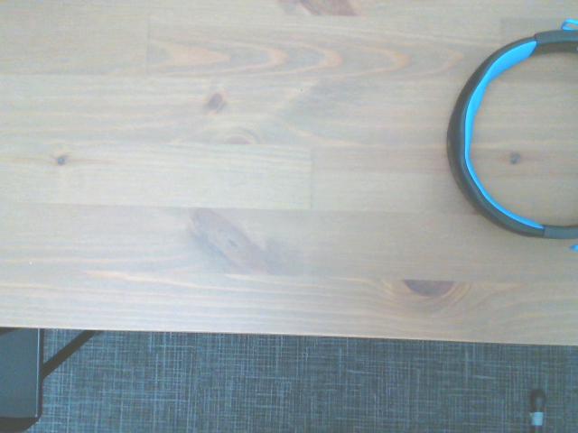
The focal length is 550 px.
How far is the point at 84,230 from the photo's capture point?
0.38 m

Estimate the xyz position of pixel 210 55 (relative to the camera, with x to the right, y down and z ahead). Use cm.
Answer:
(-5.6, -11.0, 38.5)

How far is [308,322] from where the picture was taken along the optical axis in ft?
1.22

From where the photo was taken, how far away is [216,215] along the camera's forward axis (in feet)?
1.24

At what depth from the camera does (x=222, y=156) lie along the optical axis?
0.38m

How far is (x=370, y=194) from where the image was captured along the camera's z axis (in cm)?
37.7

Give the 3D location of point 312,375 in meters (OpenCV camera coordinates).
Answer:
(0.039, 0.295, 0.985)

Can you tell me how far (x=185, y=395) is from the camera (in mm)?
1006

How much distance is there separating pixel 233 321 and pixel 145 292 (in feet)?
0.20

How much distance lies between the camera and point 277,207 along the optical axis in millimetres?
378

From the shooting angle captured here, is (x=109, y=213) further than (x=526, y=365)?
No

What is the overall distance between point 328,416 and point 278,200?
0.71 metres

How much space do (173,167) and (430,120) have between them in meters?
0.18

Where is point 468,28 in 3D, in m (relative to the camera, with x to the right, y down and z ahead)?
(0.122, -0.126, 0.380)

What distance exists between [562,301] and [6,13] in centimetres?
43.3

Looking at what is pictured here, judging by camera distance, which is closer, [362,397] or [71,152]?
[71,152]

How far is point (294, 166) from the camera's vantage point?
38.0 centimetres

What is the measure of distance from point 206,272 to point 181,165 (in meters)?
0.08

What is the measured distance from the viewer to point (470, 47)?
1.244 feet

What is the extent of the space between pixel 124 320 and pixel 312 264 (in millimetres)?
134

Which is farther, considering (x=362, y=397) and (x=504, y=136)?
(x=362, y=397)
